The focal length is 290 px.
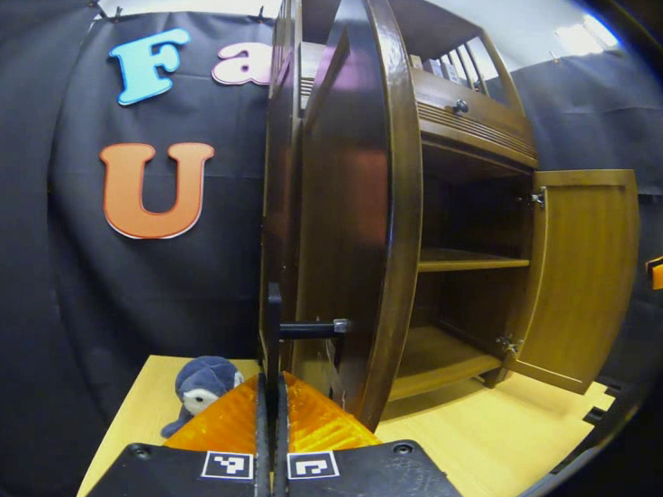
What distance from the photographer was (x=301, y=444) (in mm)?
73

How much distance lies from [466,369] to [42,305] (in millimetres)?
1041

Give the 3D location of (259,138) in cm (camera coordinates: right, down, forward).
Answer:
(-19.8, -37.1, 77.1)

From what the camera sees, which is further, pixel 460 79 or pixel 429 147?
pixel 460 79

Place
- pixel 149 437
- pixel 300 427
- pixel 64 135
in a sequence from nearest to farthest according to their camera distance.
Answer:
pixel 300 427 < pixel 149 437 < pixel 64 135

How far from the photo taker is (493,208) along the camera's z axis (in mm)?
665

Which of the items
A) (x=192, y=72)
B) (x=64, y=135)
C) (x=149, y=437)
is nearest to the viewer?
(x=149, y=437)

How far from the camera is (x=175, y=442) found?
0.207 ft

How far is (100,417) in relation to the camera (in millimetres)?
558

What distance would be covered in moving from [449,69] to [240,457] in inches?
40.08

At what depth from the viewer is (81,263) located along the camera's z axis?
0.564 meters

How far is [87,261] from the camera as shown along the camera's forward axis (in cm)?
57.2

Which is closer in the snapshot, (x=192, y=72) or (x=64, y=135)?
(x=64, y=135)

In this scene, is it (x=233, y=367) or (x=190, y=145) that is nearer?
(x=233, y=367)

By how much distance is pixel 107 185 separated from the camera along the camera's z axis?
1.903ft

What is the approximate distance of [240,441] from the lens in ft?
0.232

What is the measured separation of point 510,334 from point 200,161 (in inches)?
37.10

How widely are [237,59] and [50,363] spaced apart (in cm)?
118.1

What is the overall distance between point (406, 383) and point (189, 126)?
91.5cm

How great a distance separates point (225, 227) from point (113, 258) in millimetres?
334

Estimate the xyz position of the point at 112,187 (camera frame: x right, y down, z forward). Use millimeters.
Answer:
(-573, -190, 587)

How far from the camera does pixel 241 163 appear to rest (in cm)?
75.4

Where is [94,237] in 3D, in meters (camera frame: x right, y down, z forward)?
(-0.624, -0.036, 0.575)
